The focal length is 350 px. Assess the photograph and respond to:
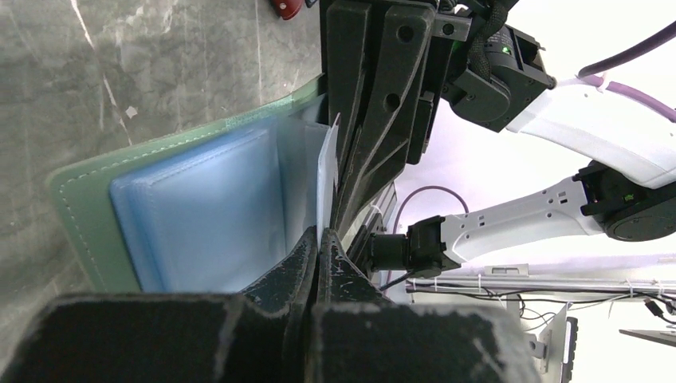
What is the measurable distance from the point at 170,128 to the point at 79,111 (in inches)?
2.30

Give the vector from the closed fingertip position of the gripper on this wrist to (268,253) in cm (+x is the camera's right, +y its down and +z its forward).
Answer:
(-3.2, 1.6, 4.2)

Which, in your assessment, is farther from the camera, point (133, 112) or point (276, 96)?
point (276, 96)

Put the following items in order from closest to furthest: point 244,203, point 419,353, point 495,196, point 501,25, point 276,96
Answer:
point 419,353 < point 244,203 < point 501,25 < point 276,96 < point 495,196

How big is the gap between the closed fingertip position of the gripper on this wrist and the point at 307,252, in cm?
3.9

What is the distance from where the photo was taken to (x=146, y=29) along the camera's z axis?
21.6 cm

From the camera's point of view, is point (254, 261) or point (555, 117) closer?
point (254, 261)

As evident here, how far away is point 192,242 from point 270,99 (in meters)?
0.236

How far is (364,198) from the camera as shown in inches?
8.28

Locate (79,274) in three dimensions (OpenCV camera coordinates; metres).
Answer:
(-0.128, 0.040, 0.169)

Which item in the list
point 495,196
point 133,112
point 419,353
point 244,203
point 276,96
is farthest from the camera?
point 495,196

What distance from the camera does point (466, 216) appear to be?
0.523m

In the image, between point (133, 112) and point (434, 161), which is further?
point (434, 161)

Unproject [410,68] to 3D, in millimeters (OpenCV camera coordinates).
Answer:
(37, -62, 170)

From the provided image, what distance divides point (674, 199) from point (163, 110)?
18.04 inches

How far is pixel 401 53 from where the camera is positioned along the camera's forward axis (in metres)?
0.168

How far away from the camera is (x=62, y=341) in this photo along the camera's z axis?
0.031m

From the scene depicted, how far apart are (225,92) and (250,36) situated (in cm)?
7.7

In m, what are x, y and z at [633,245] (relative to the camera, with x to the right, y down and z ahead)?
(0.673, 0.117, 0.773)

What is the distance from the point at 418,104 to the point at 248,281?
0.141m

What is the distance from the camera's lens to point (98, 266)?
11.9cm

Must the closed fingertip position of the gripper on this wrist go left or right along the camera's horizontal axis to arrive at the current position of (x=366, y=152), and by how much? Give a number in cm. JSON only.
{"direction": "right", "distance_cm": 2.2}

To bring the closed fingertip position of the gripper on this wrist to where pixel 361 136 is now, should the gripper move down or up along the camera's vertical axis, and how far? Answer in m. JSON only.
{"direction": "up", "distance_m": 0.048}

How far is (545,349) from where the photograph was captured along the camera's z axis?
2.731ft

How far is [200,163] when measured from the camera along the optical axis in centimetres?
14.0

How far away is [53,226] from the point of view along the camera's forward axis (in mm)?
160

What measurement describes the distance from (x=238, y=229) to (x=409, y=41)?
4.86 inches
